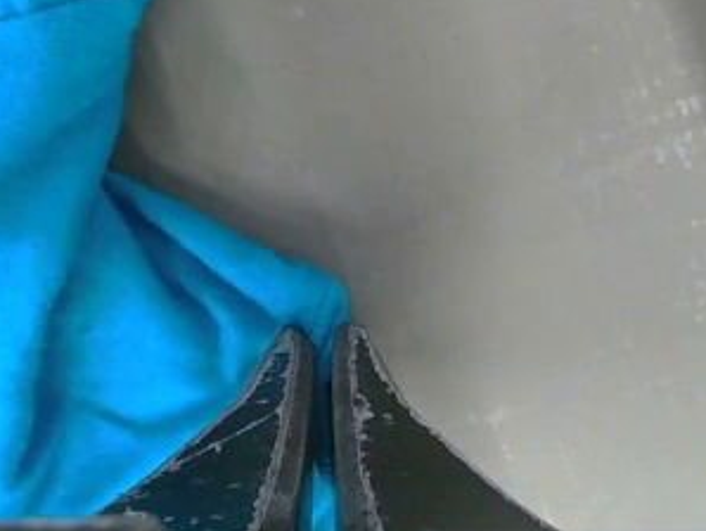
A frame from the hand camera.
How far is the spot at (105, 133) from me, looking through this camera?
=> 144 mm
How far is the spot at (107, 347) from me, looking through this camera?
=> 156 mm
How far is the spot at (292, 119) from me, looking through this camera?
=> 142 mm
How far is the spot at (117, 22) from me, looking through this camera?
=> 136 mm
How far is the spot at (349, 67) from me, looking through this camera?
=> 138 mm
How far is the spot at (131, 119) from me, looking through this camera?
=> 147 mm
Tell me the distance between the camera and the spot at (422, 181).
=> 143 mm
